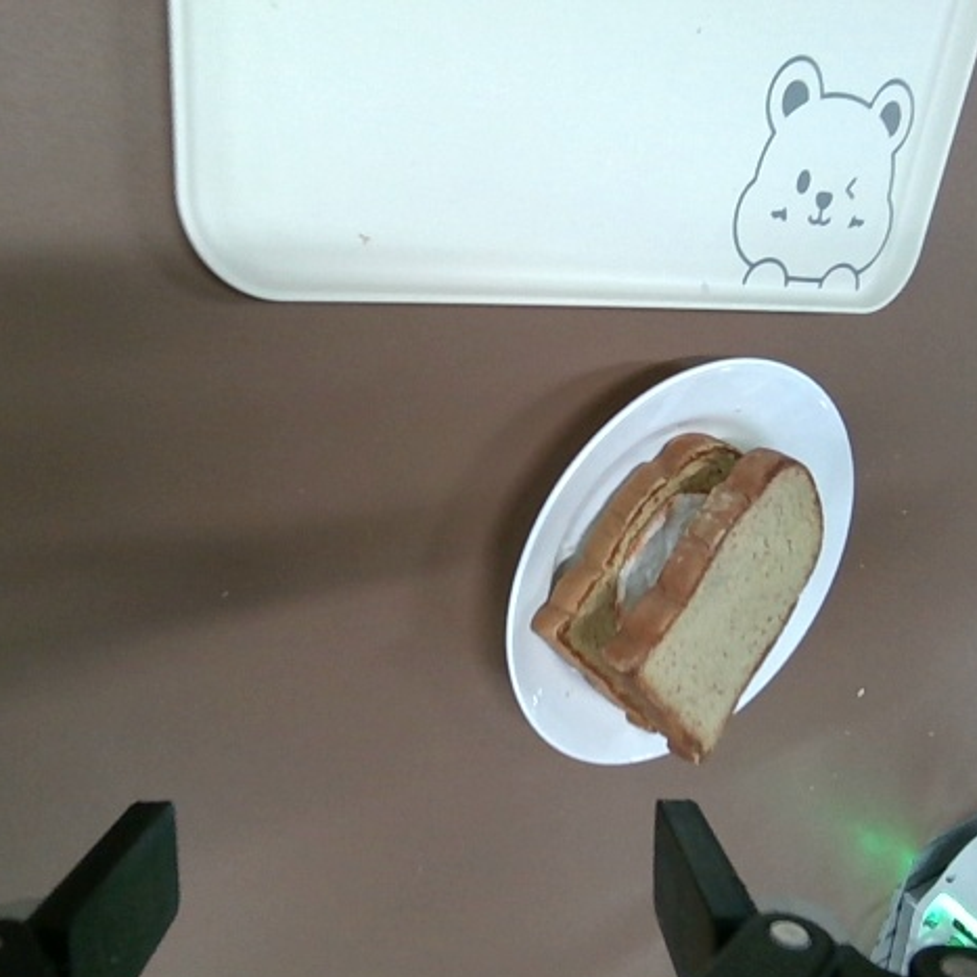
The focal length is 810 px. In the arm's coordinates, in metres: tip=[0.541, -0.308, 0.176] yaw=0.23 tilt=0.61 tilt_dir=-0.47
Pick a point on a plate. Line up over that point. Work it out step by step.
Plate: pixel (710, 155)
Spot straight below the gripper: (218, 495)
Offset right in the image: about 0.229 m
Offset up in the image: about 0.108 m
Image right, in the arm's axes = (cos(yaw), sin(yaw)) = (cos(0.23), sin(0.23)) = (0.974, 0.228)
Image up, in the arm's axes = (-sin(yaw), cos(yaw)) = (-0.228, 0.974)
Move = offset right * image right + offset up * image up = 0.229 * (0.974, 0.228) + 0.108 * (-0.228, 0.974) = (0.198, 0.157) m
Goal = tip + move = (0.541, -0.308) + (0.198, 0.157) = (0.739, -0.151) m
Distance to move = sqrt(0.198^2 + 0.157^2) = 0.253 m
Already lined up (within 0.02 m)? 0.253 >= 0.02, so no
